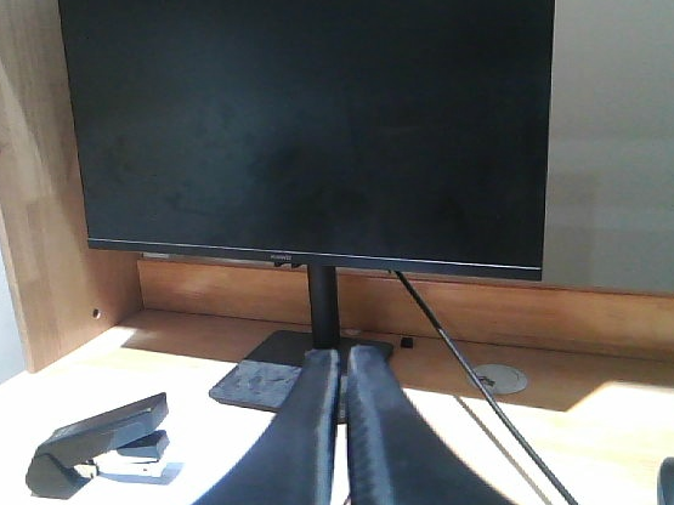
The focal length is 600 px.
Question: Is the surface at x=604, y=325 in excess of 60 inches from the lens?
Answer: no

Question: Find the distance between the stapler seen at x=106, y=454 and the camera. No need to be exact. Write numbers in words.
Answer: twenty-one inches

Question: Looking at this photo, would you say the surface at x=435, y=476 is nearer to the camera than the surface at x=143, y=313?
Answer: yes

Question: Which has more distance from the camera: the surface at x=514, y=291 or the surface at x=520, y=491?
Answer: the surface at x=514, y=291

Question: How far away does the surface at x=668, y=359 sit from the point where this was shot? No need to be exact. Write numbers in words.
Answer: twenty-eight inches

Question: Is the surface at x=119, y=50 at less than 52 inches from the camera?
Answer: yes

